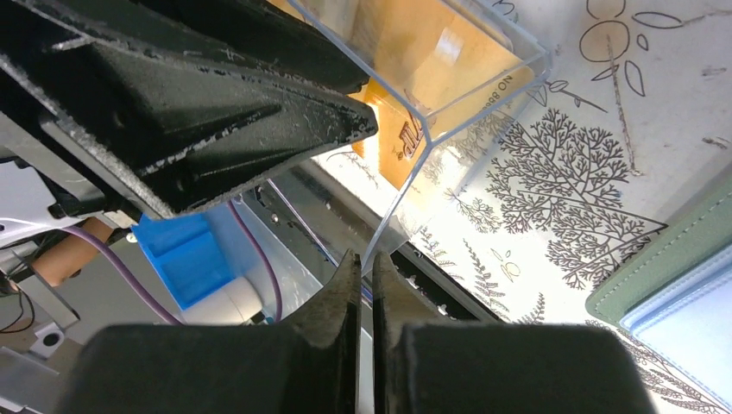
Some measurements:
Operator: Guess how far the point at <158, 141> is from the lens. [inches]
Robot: around 4.8 in
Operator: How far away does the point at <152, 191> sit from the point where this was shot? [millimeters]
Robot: around 121 mm
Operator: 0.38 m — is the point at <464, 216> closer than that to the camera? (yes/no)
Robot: yes
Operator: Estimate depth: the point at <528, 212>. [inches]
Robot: around 6.0 in
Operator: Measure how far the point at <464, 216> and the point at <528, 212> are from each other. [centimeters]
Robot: around 3.5 cm
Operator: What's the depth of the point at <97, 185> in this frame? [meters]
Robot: around 0.121 m
